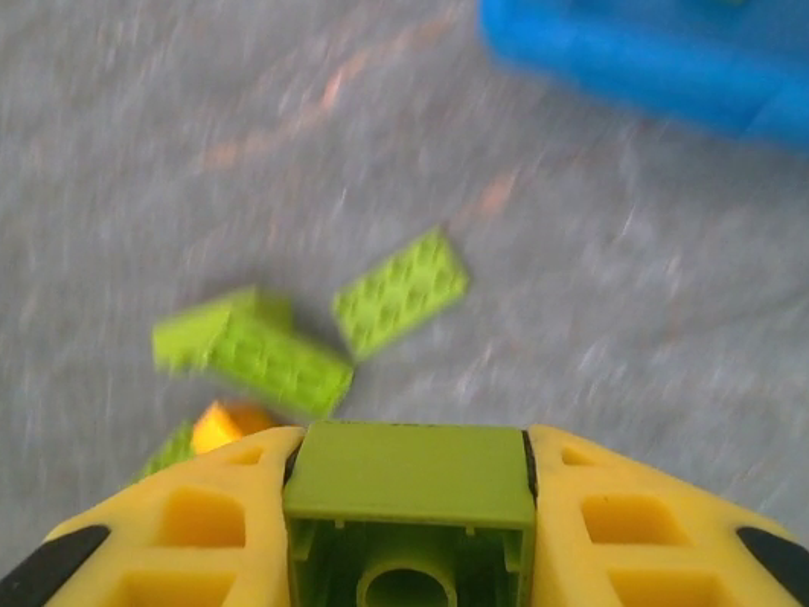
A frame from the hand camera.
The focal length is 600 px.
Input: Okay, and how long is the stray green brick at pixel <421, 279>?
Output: 0.067 metres
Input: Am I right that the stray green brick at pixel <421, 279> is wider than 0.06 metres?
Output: no
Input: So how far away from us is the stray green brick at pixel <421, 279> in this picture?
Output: 0.280 metres
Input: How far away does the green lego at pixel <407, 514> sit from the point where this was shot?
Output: 0.067 metres
